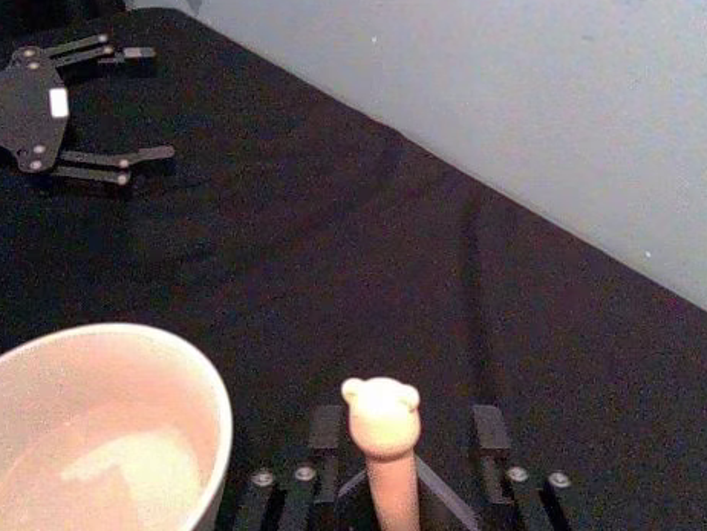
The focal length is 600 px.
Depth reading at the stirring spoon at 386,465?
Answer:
about 6.1 inches
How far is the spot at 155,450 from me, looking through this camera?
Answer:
about 12.4 inches
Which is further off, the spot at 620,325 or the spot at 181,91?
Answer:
the spot at 181,91
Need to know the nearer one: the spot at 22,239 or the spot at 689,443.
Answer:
the spot at 689,443
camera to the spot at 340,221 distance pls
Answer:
about 18.5 inches
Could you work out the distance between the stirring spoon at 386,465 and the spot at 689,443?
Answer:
about 9.7 inches
